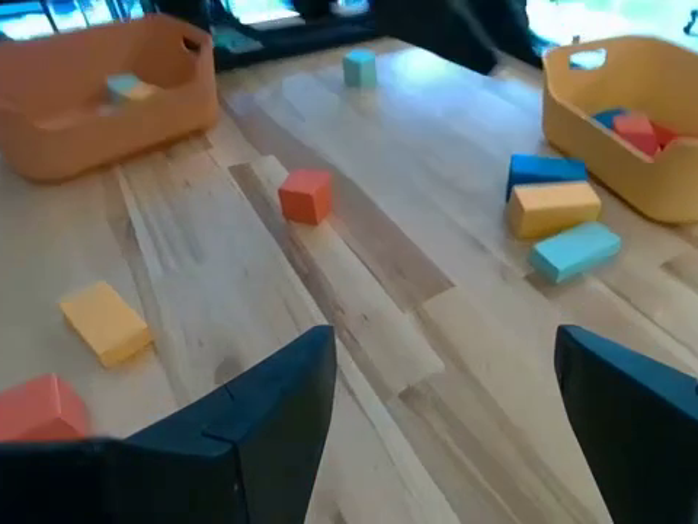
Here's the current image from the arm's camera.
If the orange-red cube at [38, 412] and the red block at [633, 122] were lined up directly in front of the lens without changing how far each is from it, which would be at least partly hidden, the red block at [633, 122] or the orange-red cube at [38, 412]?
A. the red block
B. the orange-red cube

A

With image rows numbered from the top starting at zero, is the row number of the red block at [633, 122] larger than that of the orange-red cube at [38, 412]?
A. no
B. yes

A

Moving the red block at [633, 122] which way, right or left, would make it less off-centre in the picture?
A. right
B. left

B

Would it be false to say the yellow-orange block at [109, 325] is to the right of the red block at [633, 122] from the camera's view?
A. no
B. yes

B

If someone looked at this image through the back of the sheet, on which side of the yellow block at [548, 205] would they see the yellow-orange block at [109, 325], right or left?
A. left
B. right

B

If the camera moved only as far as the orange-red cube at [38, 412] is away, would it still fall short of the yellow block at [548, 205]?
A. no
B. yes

B

